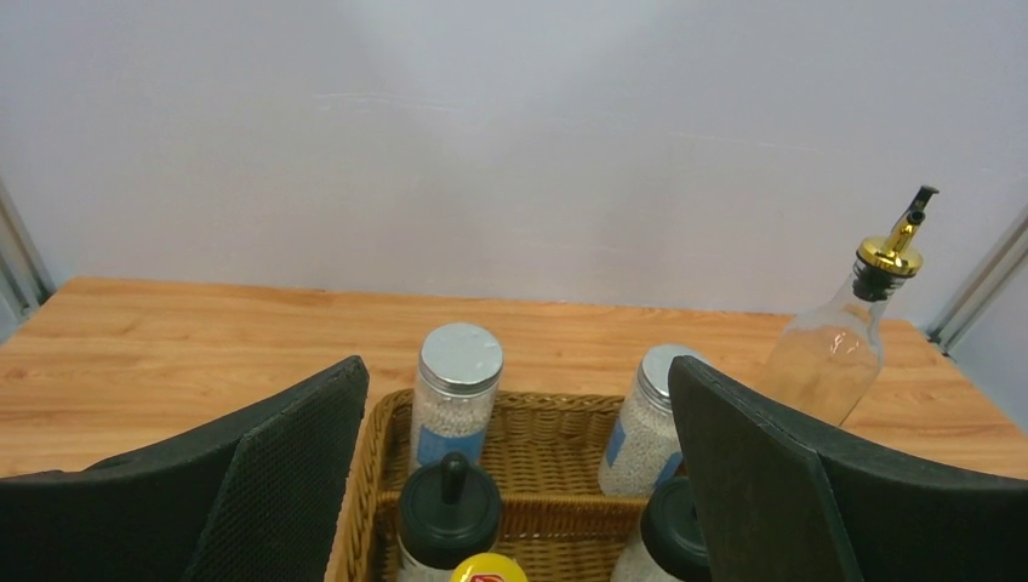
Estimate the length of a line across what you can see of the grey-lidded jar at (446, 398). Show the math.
True span ≈ 5.4 cm
Endpoints: (414, 393), (491, 406)
Apparent span = √((491 - 414)² + (406 - 393)²) = 78 px
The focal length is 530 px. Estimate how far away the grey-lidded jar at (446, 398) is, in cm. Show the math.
Depth = focal length · true span / apparent span = 530 · 5.4 / 78 = 36.7 cm
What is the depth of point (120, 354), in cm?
51.2
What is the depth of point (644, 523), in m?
0.33
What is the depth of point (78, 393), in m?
0.47
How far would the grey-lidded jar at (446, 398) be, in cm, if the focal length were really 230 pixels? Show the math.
Depth = focal length · true span / apparent span = 230 · 5.4 / 78 = 15.9 cm
